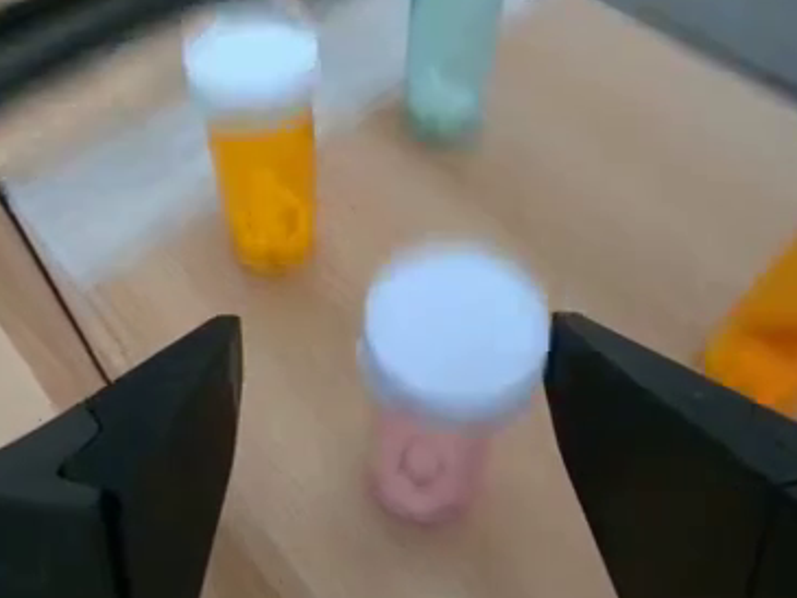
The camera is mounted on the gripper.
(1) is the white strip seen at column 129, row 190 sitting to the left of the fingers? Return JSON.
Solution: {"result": true}
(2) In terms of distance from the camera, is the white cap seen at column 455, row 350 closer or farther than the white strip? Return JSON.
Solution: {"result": "closer"}
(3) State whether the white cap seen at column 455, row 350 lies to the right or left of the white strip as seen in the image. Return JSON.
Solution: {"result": "right"}
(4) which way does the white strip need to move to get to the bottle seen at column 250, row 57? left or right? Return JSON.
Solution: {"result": "right"}
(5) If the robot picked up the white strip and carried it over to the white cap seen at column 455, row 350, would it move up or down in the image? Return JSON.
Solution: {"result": "down"}
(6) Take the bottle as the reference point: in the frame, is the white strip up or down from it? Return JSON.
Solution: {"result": "down"}
